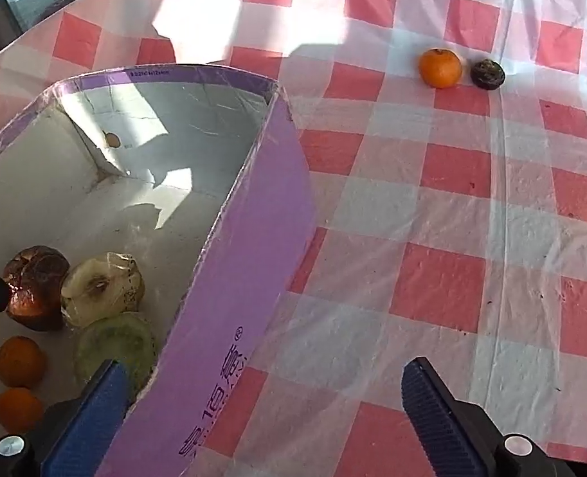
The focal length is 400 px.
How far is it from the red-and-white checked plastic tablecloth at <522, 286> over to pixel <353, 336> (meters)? 0.117 meters
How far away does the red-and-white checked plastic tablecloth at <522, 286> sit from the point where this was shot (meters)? 0.226 meters
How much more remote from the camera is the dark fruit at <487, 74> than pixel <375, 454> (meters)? 0.166 meters
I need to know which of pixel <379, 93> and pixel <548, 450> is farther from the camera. Pixel <379, 93>
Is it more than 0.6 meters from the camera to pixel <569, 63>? No
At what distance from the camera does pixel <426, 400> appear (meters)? 0.094 meters
